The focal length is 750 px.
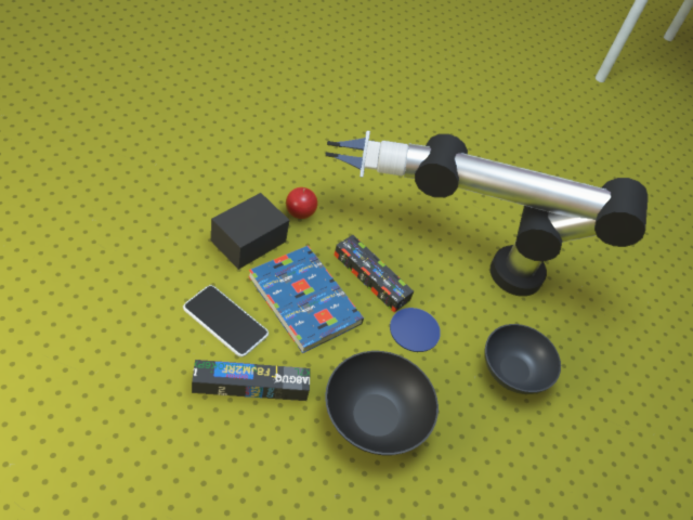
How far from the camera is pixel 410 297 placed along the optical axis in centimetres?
146.8

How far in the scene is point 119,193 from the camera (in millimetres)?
1532

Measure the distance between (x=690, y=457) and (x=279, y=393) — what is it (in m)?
0.761

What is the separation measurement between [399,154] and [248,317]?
1.390 ft

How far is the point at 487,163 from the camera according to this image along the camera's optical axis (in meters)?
1.424

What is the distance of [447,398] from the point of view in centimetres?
136.1

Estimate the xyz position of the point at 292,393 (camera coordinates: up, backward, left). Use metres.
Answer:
(-0.229, -1.289, 0.092)

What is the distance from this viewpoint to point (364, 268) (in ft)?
4.826

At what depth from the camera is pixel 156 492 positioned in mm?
1171

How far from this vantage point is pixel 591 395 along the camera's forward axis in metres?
1.415

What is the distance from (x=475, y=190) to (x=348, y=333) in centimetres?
36.7

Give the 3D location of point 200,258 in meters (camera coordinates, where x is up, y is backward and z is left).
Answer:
(0.003, -1.464, 0.283)

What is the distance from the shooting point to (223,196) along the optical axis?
1.573m

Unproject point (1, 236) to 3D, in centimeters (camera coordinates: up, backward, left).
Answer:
(4.4, -141.9, 64.7)

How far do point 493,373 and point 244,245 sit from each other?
51.7 cm

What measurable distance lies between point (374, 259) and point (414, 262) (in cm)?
10.3

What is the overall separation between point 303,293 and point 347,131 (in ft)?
1.649

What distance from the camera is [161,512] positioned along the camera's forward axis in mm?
1153
